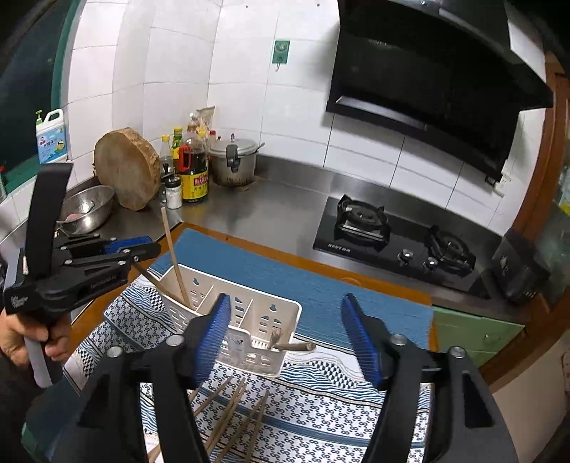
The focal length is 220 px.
(1) does the pot at (233, 160) exceed 1 m in distance from the camera
True or false?
Solution: false
(2) How far is the round chopping block at (128, 167) from the gas hob at (392, 235)?
Solution: 1.003 m
(3) More than 0.2 m between the camera and the white slotted utensil holder at (249, 313)? True or false?
Solution: true
(4) Please report the distance between the lens and the gas hob at (392, 235).
Solution: 0.789 m
(5) For point (242, 392) and the blue mat at (321, 285), which is farther from the camera?
Solution: the blue mat at (321, 285)
(6) How far is point (366, 301) from where the picture was taken?
Solution: 0.451 m
(7) Depth to the round chopping block at (128, 167), please.
Solution: 0.579 m
(8) What distance separates point (371, 182) from the camera?
Solution: 0.918 m
